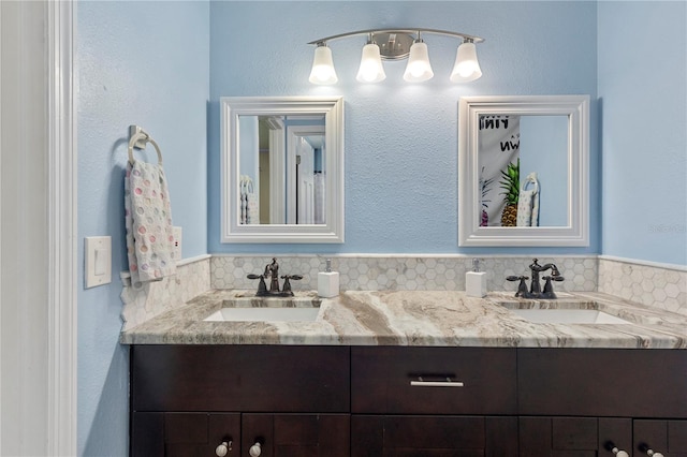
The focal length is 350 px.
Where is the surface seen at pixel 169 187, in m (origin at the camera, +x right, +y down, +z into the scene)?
(-0.61, -0.15, 1.24)

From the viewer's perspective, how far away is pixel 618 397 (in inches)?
36.8

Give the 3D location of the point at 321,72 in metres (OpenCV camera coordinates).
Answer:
(-0.09, -0.66, 1.48)

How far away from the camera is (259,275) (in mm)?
1541

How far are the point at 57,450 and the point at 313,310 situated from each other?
0.83 m

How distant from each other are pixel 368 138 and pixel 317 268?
0.62 metres

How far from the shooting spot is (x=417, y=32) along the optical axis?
4.99ft

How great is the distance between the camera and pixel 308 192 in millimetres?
1562

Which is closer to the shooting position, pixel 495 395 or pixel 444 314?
pixel 495 395

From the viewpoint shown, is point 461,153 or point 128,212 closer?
point 128,212

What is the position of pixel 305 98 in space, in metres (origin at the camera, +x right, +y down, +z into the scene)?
(-0.17, -0.57, 1.54)

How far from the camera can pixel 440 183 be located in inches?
61.4

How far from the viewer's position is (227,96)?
1584 millimetres

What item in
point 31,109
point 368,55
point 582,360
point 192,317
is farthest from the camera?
point 368,55

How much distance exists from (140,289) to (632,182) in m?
1.77

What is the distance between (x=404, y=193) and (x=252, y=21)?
1.03m

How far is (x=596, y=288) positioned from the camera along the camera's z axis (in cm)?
153

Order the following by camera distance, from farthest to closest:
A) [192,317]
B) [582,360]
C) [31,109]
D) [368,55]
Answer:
[368,55]
[192,317]
[582,360]
[31,109]

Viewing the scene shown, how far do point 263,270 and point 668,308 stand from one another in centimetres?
151

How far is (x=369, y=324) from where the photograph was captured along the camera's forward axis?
3.47 ft

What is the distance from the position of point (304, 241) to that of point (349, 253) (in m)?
0.21

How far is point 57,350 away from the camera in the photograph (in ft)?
2.49

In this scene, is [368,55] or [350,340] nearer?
[350,340]
